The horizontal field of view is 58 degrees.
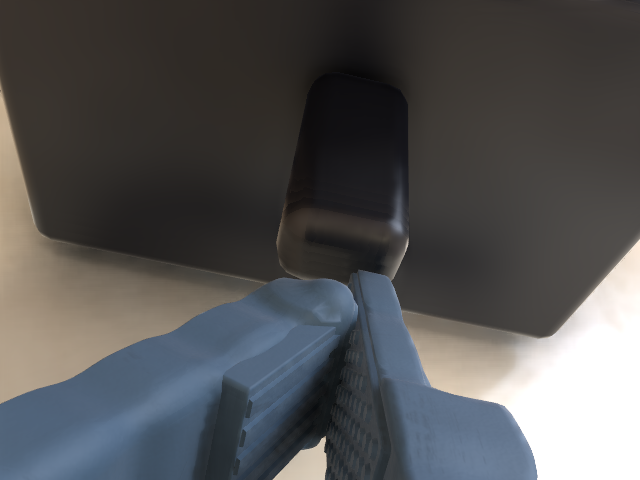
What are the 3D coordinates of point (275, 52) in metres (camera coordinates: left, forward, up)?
(0.014, 0.178, 0.058)

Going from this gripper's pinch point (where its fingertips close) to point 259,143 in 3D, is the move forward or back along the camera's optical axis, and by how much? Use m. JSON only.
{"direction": "forward", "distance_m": 0.061}

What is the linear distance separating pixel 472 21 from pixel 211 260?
0.482 ft

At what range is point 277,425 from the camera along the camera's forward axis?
0.097 m

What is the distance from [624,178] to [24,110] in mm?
213

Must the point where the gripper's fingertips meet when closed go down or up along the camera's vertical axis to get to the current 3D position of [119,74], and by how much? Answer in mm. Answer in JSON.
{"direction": "up", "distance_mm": 76}

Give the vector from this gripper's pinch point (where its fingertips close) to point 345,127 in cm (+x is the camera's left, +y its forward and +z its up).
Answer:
(-0.3, 1.3, 5.2)

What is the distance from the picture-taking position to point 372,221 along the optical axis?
13.4 cm

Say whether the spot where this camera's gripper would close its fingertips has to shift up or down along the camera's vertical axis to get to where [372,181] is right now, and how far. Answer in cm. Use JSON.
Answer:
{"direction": "up", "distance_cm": 3.6}

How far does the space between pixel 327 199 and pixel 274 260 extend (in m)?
0.118

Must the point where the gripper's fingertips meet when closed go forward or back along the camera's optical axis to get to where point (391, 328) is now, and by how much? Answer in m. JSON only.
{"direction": "back", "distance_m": 0.034}

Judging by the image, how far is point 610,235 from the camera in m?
0.219

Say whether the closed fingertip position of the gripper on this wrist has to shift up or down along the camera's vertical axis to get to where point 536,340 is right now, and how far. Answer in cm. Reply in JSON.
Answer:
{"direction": "down", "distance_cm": 3.0}

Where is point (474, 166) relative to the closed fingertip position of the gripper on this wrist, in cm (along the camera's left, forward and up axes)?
(-5.1, 5.9, 4.8)

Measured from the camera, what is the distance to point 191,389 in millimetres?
80

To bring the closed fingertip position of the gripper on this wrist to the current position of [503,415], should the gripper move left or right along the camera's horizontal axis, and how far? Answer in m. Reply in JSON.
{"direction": "right", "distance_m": 0.024}

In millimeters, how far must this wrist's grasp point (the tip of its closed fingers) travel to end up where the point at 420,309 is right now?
129

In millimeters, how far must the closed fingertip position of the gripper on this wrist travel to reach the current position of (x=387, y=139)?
53

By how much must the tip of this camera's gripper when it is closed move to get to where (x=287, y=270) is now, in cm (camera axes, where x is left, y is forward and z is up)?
(1.2, 0.1, 1.4)

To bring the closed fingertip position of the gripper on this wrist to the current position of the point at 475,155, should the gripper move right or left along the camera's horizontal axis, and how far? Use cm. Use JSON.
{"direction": "right", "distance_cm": 5.0}
